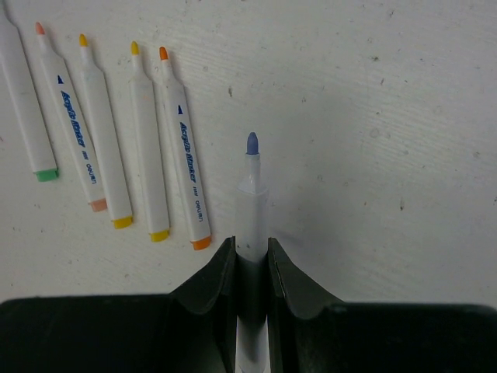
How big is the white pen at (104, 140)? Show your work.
Real span ≈ 11.1 cm
Opposite edges: (83, 34), (122, 228)
Span in the image = √((122 - 83)² + (228 - 34)²) = 198 px
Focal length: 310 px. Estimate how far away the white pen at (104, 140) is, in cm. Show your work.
Distance from the camera = focal length × real span / span in the image = 310 × 11.1 / 198 = 17.4 cm
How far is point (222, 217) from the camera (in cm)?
17.8
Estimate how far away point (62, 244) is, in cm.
20.9
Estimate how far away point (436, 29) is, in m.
0.14
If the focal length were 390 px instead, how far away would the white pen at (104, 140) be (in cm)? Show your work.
Distance from the camera = focal length × real span / span in the image = 390 × 11.1 / 198 = 21.9 cm
